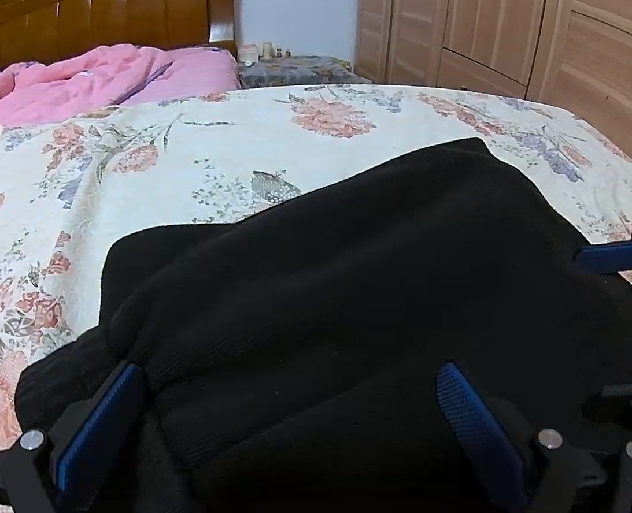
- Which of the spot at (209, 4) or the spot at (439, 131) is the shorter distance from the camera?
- The spot at (439, 131).
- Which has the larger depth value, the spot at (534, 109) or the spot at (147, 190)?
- The spot at (534, 109).
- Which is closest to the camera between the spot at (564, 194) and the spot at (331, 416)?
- The spot at (331, 416).
